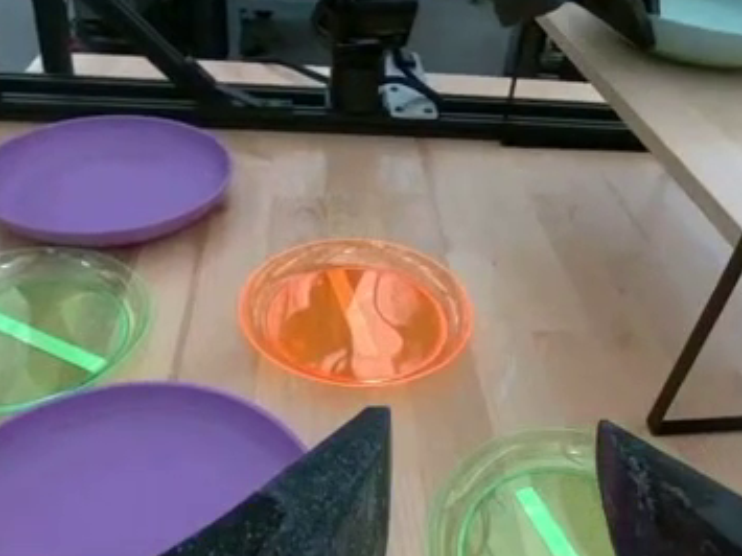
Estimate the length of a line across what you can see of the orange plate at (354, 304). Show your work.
Physical size ≈ 15.6 cm
Opposite edges: (239, 312), (471, 312)
Size in the image = 471 - 239 = 232 px
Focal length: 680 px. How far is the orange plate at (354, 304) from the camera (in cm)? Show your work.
Distance from the camera = focal length × physical size / size in the image = 680 × 15.6 / 232 = 45.7 cm
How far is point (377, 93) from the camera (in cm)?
67.1
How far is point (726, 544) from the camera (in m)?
0.07
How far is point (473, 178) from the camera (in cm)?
63.5
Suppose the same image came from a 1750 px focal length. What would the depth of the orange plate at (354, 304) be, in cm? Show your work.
Distance from the camera = focal length × physical size / size in the image = 1750 × 15.6 / 232 = 117.7 cm
